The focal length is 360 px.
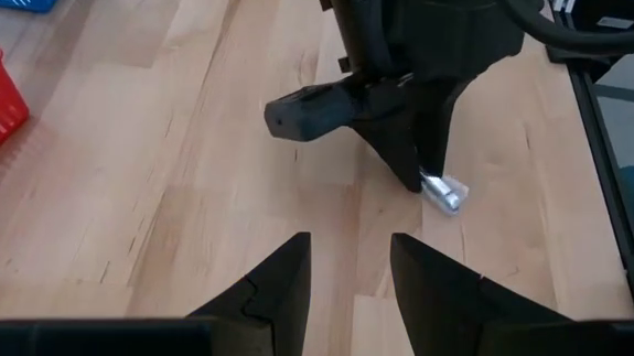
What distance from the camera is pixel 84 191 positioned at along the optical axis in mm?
249

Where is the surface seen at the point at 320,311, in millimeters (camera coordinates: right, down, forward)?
(2, 85, 224)

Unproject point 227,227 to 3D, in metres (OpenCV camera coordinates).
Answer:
(-0.061, 0.034, 0.245)

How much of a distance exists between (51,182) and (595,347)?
305 mm

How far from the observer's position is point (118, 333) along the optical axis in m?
0.034

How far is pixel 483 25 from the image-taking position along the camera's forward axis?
0.170 m

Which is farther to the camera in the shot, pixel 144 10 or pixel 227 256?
pixel 144 10

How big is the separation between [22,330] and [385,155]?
234mm

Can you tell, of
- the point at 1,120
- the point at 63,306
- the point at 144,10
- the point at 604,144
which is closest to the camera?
the point at 63,306

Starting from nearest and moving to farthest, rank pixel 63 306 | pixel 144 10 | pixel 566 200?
pixel 63 306, pixel 566 200, pixel 144 10

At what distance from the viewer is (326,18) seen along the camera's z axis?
13.89 inches

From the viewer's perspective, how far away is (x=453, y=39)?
0.179 metres

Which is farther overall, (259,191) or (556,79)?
(556,79)

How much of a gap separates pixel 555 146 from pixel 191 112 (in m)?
0.305

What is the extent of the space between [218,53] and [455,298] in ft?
1.014

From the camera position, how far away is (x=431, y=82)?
216 millimetres

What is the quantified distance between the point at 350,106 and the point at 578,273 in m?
0.207

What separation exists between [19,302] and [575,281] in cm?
36.4

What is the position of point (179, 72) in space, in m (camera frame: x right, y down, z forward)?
(-0.117, -0.090, 0.306)

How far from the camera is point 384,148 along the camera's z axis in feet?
0.814

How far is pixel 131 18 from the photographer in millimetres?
332

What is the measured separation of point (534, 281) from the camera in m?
0.244

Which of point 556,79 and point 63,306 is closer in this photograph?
point 63,306
